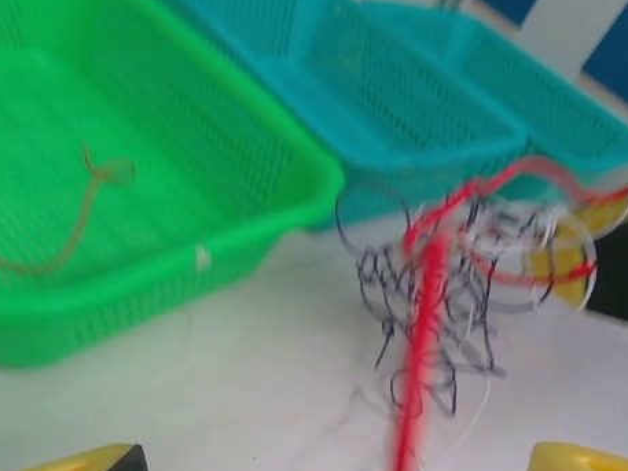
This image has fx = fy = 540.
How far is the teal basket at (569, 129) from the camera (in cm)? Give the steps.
Real size ≈ 35.0 cm
Opposite edges: (388, 3), (618, 168)
Apparent size = √((618 − 388)² + (168 − 3)²) = 283 px
Depth = focal length × real size / apparent size = 540 × 35.0 / 283 = 66.8 cm
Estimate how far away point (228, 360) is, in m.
0.34
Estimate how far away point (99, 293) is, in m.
0.22
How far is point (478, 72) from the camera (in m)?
0.81
